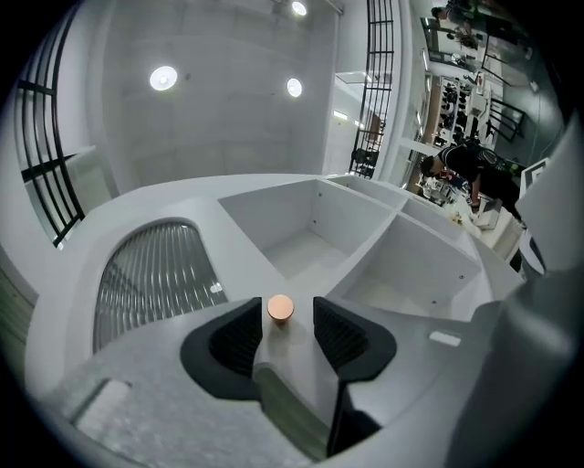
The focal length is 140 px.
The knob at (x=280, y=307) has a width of 1.8 cm.
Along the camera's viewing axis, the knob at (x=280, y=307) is 8.0 cm out.
